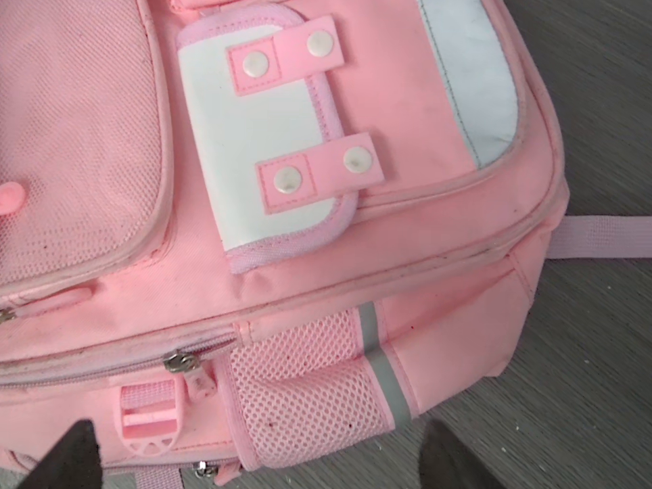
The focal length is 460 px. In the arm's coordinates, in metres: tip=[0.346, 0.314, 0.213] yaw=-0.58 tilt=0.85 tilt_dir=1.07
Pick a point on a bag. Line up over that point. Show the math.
Bag: pixel (183, 196)
Where the gripper would land: (280, 404)
Error right in the image ~ -0.044 m
Error up in the image ~ 0.085 m
Image right, in the arm's axes = (cos(yaw), sin(yaw)) = (cos(-0.58), sin(-0.58)) = (0.836, -0.548)
Image up, in the arm's axes = (-sin(yaw), cos(yaw)) = (0.548, 0.836)
Move = error right * image right + error up * image up = -0.044 * (0.836, -0.548) + 0.085 * (0.548, 0.836) = (0.010, 0.095) m
Goal = tip + move = (0.346, 0.314) + (0.010, 0.095) = (0.356, 0.409) m
Length of the move = sqrt(0.010**2 + 0.095**2) = 0.096 m
Lined up already (within 0.02 m)? 0.096 >= 0.02, so no
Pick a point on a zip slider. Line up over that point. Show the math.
Zip slider: pixel (183, 365)
Where the gripper would land: (280, 404)
Error right in the image ~ -0.042 m
Error up in the image ~ 0.015 m
Image right, in the arm's axes = (cos(yaw), sin(yaw)) = (cos(-0.58), sin(-0.58)) = (0.836, -0.548)
Image up, in the arm's axes = (-sin(yaw), cos(yaw)) = (0.548, 0.836)
Move = error right * image right + error up * image up = -0.042 * (0.836, -0.548) + 0.015 * (0.548, 0.836) = (-0.027, 0.036) m
Goal = tip + move = (0.346, 0.314) + (-0.027, 0.036) = (0.319, 0.350) m
Length of the move = sqrt((-0.027)**2 + 0.036**2) = 0.045 m
Lined up already (within 0.02 m)? 0.045 >= 0.02, so no
